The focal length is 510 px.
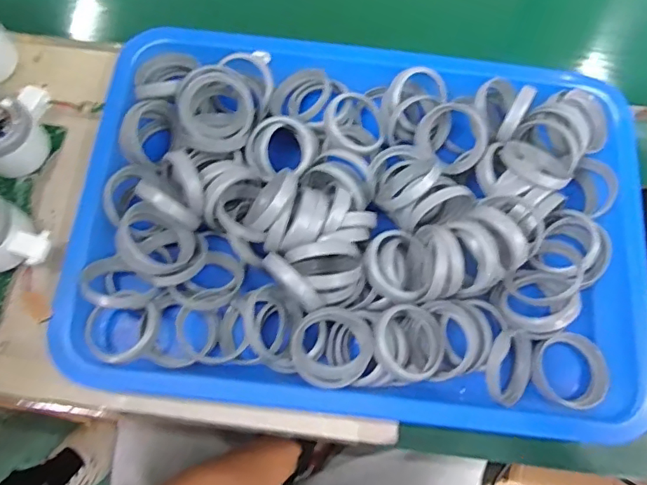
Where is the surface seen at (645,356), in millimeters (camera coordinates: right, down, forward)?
(258, 91, 414)

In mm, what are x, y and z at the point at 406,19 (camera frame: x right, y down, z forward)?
(170, -460, 1053)

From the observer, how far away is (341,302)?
1.328 feet

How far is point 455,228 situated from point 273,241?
145 mm

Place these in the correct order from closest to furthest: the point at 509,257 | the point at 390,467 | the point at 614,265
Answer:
the point at 509,257 → the point at 614,265 → the point at 390,467

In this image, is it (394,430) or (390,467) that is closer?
(394,430)

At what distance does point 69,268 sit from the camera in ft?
1.321

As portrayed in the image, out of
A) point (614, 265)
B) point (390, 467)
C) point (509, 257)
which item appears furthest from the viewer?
point (390, 467)

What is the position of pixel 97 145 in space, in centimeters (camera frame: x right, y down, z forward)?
(-19.6, -8.4, 43.4)

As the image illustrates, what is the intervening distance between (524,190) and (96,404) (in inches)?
15.24

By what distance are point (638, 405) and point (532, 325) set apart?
3.89 inches

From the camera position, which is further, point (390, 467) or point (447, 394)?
point (390, 467)

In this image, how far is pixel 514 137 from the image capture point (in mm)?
465

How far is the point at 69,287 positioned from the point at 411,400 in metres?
0.291

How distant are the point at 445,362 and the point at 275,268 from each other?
0.155 metres

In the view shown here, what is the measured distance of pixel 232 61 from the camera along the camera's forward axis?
1.492ft

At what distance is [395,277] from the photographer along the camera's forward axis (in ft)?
1.324

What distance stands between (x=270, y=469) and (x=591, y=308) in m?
0.333

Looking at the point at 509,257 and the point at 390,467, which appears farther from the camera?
the point at 390,467

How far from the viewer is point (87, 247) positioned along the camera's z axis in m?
0.413

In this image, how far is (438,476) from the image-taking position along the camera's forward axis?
21.23 inches

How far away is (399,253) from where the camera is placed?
0.416m

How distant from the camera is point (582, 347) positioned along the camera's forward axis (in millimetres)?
433
